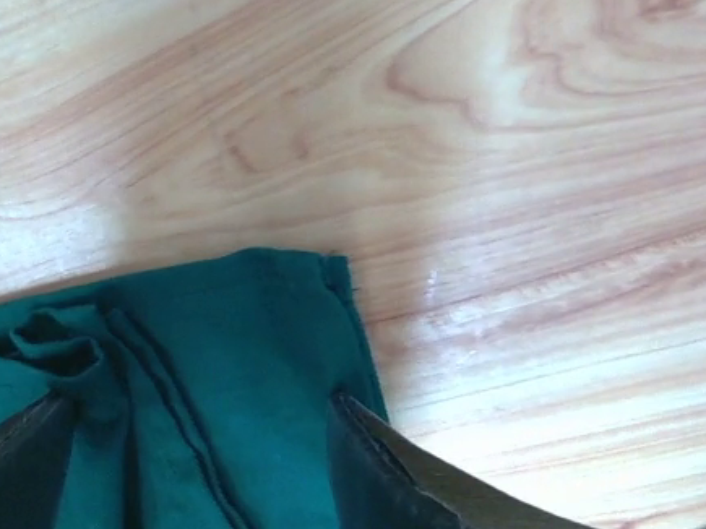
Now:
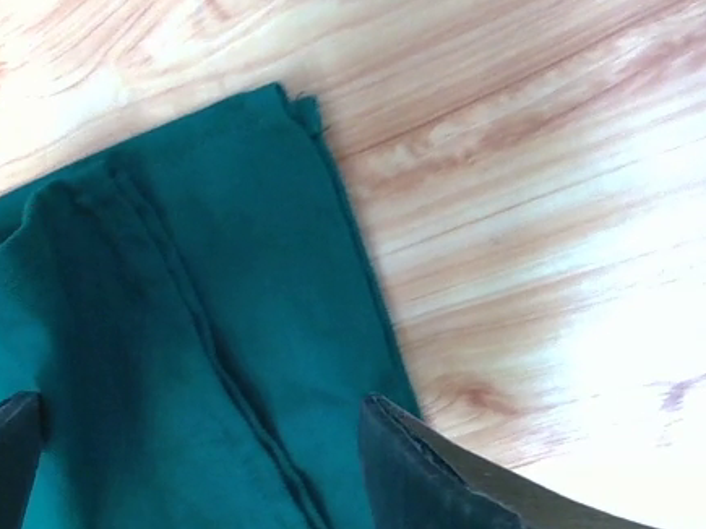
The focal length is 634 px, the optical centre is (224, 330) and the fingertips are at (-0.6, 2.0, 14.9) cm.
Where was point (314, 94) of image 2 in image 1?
[346, 261]
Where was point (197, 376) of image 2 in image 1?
[197, 506]
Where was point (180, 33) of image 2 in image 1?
[195, 178]
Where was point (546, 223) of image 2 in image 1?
[546, 397]
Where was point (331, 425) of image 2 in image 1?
out of view
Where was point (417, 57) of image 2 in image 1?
[455, 242]
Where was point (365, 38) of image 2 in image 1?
[405, 216]
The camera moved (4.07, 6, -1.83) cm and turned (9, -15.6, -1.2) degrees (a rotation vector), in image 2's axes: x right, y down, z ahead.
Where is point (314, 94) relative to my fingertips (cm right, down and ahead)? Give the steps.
Match in image 1: (346, 261)
Lens distortion: small
Without the rotation = (346, 261) rotated by (-9, 15.6, 1.2) degrees = (540, 364)
Parallax in y = 364 - 94 = 270 px
Pixels from centre = 364 - 330 = 34 px
Depth = (focal length * move down - pixels from centre * move ahead) / parallax = (634 * 6 - 34 * (-1.83)) / 270 = (3804 - (-62.22)) / 270 = 3866.22 / 270 = 14.3 cm
Right of the camera = (x - centre x) * depth / focal length = (314 - 224) * 14.3 / 634 = 2.0 cm
Down from the camera = (y - centre y) * depth / focal length = (94 - 330) * 14.3 / 634 = -5.3 cm
Offset = (right, down, depth) - fingertips = (2.0, -5.3, 14.3) - (-0.6, 2.0, 14.9) = (2.6, -7.3, -0.6) cm
Between the fingers? no
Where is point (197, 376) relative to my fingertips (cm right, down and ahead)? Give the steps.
Match in image 1: (197, 506)
Lens distortion: small
Without the rotation = (197, 506) rotated by (-9, 15.6, 1.2) degrees = (371, 627)
Parallax in y = 627 - 376 = 251 px
Pixels from centre = 627 - 330 = 297 px
Depth = (focal length * move down - pixels from centre * move ahead) / parallax = (634 * 6 - 297 * (-1.83)) / 251 = (3804 - (-543.51)) / 251 = 4347.51 / 251 = 17.3 cm
Right of the camera = (x - centre x) * depth / focal length = (197 - 224) * 17.3 / 634 = -0.7 cm
Down from the camera = (y - centre y) * depth / focal length = (376 - 330) * 17.3 / 634 = 1.3 cm
Offset = (right, down, depth) - fingertips = (-0.7, 1.3, 17.3) - (-0.6, 2.0, 14.9) = (-0.1, -0.7, 2.4) cm
Between the fingers? no
